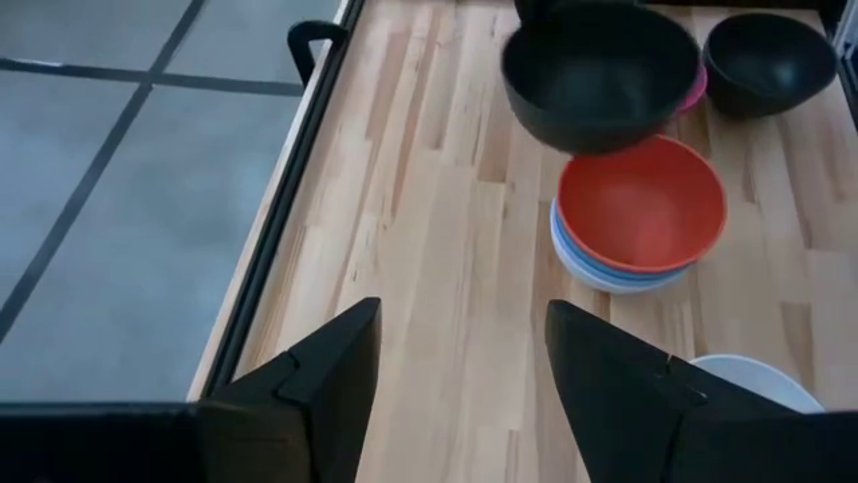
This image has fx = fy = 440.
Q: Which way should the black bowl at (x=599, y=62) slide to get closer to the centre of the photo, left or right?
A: left
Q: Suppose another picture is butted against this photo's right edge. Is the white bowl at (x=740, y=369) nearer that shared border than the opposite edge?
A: yes
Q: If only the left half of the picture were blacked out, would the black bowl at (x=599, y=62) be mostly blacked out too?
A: no
